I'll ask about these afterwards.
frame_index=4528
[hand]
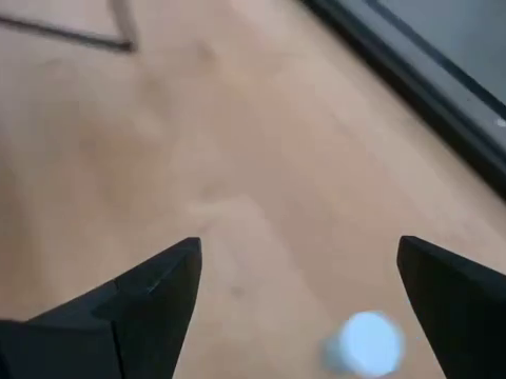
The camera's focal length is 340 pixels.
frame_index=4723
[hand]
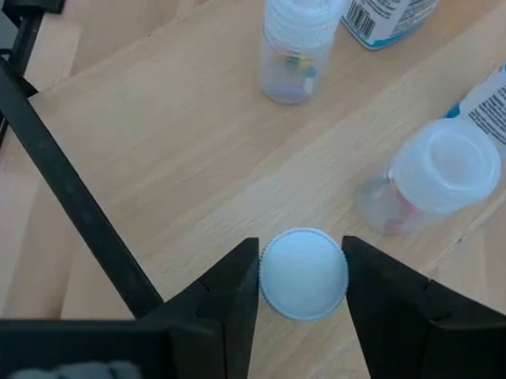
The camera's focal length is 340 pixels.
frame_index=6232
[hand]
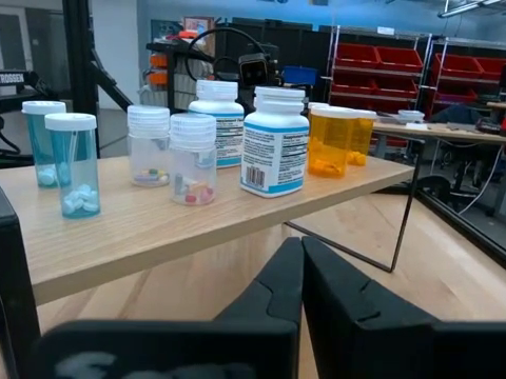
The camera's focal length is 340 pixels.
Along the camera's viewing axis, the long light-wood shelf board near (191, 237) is 20 cm out.
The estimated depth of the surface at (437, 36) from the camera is 420 cm.
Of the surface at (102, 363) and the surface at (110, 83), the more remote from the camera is the surface at (110, 83).
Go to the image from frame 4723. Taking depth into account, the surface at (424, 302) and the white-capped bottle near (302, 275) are 3 cm apart.
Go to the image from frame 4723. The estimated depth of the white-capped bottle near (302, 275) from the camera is 9 cm.
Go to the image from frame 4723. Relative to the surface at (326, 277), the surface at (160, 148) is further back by 8 cm.
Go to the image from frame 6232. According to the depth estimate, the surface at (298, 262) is 8 cm from the camera.
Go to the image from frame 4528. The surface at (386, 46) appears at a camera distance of 29 cm.
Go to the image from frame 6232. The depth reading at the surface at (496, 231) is 265 cm.
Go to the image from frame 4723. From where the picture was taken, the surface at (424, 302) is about 6 cm away.
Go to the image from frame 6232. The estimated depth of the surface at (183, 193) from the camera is 23 cm.
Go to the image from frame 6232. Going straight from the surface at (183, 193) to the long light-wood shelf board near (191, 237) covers 5 cm.
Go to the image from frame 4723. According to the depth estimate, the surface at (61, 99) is 18 cm from the camera.
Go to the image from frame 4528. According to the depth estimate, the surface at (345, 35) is 32 cm from the camera.
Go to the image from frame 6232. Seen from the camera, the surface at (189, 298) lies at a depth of 37 cm.
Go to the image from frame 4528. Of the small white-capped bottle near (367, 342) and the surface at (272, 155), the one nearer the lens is the small white-capped bottle near (367, 342).
